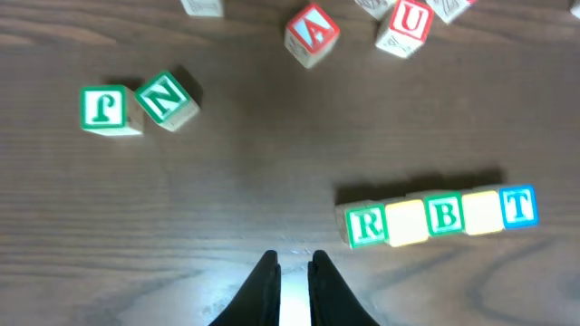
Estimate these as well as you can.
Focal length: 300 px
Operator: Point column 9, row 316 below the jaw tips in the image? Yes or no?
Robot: yes
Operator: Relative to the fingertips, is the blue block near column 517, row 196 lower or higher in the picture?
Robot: higher
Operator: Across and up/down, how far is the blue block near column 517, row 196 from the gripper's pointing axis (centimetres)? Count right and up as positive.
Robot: 17.6, -5.1
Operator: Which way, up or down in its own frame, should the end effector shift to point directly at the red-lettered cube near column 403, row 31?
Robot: up
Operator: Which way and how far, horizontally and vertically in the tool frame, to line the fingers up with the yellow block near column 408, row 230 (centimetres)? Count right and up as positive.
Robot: 8.7, -6.8
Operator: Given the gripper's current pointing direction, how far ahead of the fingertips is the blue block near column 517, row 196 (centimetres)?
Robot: 12.3
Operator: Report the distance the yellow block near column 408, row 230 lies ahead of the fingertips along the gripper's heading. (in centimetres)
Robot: 10.3
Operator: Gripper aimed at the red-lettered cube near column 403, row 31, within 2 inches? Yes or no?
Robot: no
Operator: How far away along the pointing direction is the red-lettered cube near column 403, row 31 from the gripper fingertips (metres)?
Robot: 0.175
